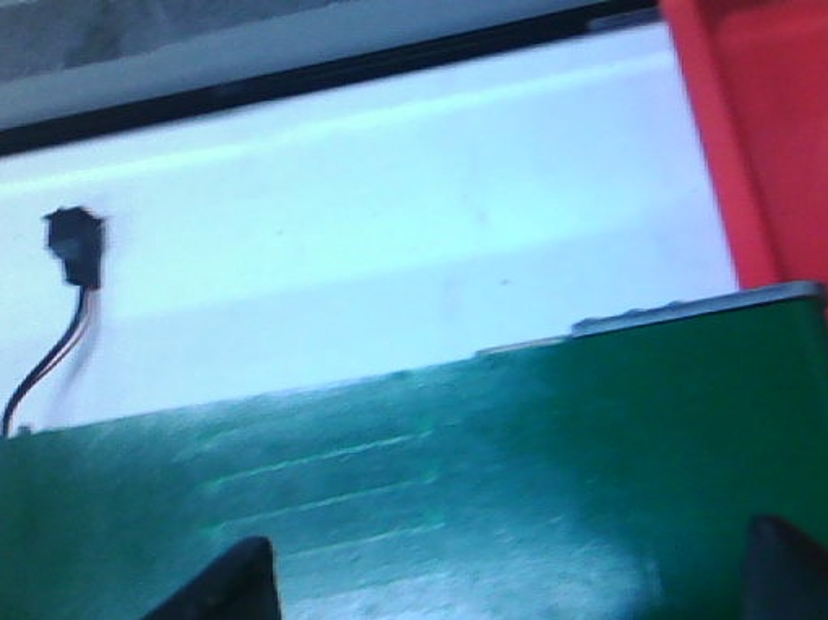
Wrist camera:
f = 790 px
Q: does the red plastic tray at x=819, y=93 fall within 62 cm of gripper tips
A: Yes
